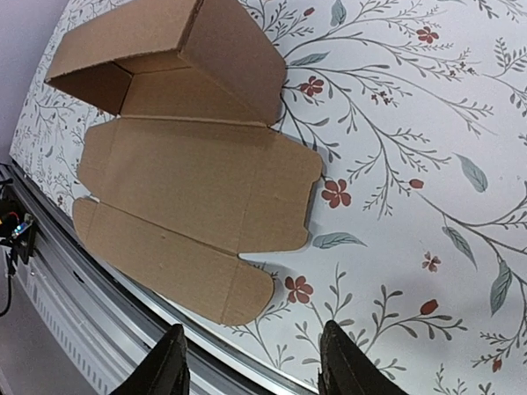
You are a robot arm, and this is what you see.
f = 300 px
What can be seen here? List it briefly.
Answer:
Cardboard box, floral-patterned surface, two dark gripper fingers, grey rail-like edge
Estimate the straight-line distance from the gripper tips to the paper box at pixel 186,175.
Answer:
0.155 m
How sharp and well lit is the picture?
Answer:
It is evenly lit and clear enough to see the main shapes, though fine detail is a little soft.
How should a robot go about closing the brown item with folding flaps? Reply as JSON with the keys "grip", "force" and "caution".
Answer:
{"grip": "push or lightly pinch the free edge of the lid", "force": "gentle", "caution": "fold along the existing creases and avoid bending or crushing the thin card"}
